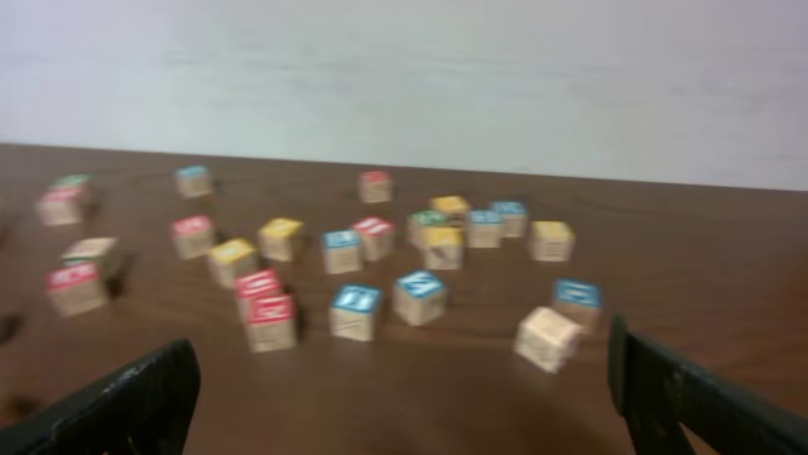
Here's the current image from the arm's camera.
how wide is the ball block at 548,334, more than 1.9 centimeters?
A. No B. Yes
B. Yes
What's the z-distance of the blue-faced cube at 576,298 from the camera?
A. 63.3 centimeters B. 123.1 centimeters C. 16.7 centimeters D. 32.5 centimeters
D. 32.5 centimeters
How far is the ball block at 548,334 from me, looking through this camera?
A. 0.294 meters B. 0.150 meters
A. 0.294 meters
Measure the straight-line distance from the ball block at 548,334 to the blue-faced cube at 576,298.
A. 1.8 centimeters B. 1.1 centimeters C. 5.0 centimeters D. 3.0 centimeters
C. 5.0 centimeters
